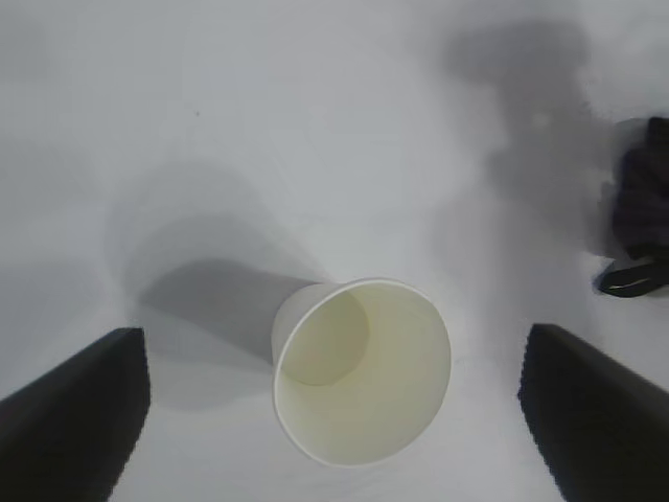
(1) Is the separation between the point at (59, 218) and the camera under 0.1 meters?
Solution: no
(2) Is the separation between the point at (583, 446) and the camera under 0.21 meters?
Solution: yes
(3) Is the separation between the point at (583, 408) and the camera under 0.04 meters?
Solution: no
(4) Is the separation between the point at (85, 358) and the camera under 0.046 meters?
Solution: no
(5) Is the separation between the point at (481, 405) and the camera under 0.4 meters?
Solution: yes
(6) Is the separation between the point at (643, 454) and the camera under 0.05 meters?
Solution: no
